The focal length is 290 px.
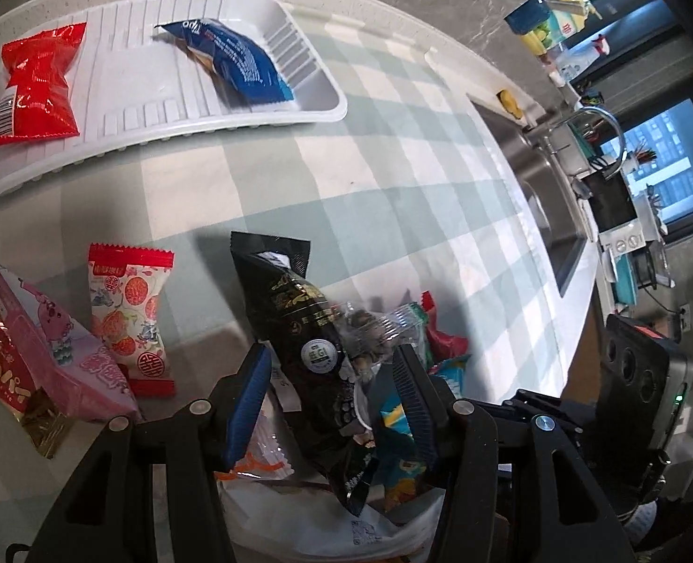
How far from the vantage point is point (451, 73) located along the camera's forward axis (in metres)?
0.422

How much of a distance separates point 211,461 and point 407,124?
0.319 metres

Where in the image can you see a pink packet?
[58, 353]

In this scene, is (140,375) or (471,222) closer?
(140,375)

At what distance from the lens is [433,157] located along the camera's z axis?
27.8 centimetres

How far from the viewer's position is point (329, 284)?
0.178 m

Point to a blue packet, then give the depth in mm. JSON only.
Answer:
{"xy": [237, 66], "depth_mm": 159}

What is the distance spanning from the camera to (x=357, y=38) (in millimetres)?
285

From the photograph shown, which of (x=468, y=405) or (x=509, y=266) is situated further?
(x=509, y=266)

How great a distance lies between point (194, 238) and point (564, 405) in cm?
27.0

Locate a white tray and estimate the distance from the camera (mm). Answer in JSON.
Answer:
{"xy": [321, 113], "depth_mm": 171}

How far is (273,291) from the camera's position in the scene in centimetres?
13.8

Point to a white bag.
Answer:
(302, 531)

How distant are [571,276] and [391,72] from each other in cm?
57.7

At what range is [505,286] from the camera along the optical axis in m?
0.293

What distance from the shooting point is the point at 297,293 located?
13.6 cm

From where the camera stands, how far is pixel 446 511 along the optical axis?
0.043m

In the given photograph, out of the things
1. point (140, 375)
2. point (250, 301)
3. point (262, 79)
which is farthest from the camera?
point (262, 79)

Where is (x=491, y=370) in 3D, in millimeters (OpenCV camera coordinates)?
(144, 88, 252)

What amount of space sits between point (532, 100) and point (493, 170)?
659mm

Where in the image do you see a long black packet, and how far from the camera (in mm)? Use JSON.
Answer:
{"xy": [302, 315], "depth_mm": 135}

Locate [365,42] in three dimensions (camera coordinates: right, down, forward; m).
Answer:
(0.031, -0.320, 0.292)

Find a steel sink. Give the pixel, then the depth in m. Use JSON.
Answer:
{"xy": [542, 202], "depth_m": 0.894}
